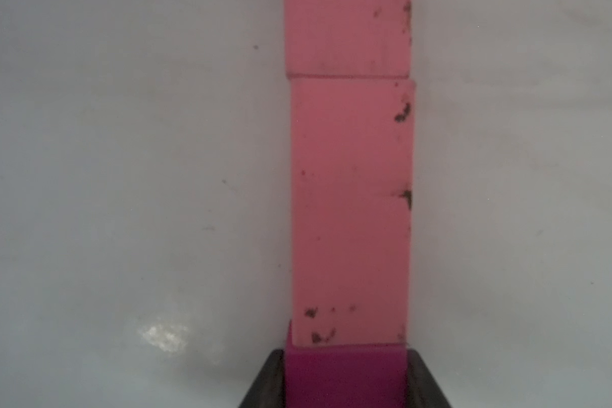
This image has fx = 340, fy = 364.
The small magenta block is located 1.4 centimetres from the end effector's fingertips.
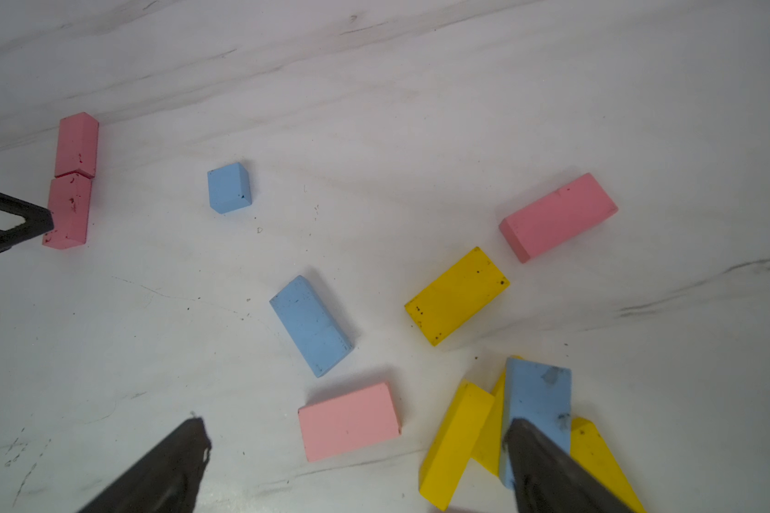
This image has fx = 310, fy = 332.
The leaning blue block at pixel (538, 406) is located 11.9 centimetres from the end effector's fingertips.
